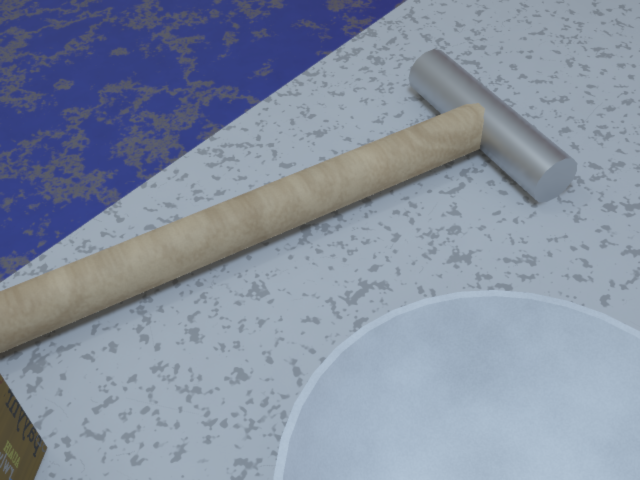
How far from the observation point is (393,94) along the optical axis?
0.448 meters

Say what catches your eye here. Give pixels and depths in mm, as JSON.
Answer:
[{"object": "hammer", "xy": [297, 201], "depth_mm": 360}]

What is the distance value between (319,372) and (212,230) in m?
0.103

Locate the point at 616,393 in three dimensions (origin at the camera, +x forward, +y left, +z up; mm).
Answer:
(283, -110, -57)

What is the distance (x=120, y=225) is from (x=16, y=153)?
1.337 m

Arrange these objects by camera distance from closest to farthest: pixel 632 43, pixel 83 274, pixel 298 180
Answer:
pixel 83 274 → pixel 298 180 → pixel 632 43

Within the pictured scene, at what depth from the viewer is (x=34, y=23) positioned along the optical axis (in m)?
1.943

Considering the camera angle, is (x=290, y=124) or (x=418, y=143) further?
(x=290, y=124)

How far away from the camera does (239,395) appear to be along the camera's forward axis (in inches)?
12.39

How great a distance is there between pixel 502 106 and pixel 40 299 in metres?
0.244

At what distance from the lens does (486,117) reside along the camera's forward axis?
39.3 cm

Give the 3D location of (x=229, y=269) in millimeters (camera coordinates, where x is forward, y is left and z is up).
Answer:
(361, 43, -14)

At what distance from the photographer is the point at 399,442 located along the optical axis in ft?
0.948

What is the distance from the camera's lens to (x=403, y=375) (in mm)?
294

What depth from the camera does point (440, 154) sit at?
0.387 m

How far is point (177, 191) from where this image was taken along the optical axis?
0.399 metres

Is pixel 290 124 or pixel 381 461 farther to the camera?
pixel 290 124

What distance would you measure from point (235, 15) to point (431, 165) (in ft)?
5.422
